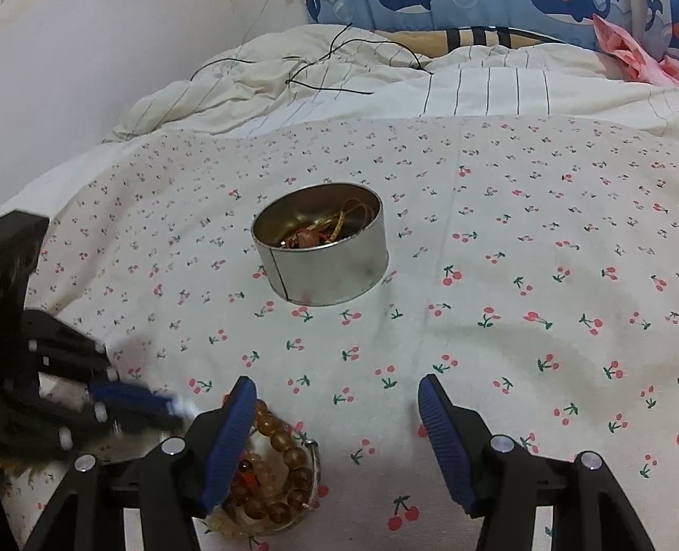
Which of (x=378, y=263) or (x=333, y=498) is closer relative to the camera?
(x=333, y=498)

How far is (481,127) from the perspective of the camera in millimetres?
353

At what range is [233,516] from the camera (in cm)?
12.2

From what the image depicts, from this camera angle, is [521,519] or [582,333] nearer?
[521,519]

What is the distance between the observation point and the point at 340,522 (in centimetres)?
11.4

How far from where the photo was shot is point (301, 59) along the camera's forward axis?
0.732m

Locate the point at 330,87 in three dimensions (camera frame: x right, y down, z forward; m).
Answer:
(-0.022, -0.454, 0.679)

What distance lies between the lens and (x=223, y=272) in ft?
0.897

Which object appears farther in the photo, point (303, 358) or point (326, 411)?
point (303, 358)

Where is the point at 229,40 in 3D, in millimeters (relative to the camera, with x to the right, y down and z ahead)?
(-385, -847, 872)

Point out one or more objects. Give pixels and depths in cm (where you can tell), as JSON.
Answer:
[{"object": "black cable", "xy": [321, 59]}, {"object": "tin", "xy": [323, 261], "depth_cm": 20.1}]

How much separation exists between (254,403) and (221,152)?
0.587m

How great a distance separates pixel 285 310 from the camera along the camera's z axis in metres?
0.228

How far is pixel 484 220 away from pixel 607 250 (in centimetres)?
10.4

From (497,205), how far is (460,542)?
0.817 feet

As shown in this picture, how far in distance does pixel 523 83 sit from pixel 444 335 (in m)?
0.535

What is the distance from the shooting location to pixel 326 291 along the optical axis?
21.6 cm

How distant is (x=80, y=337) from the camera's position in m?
0.166
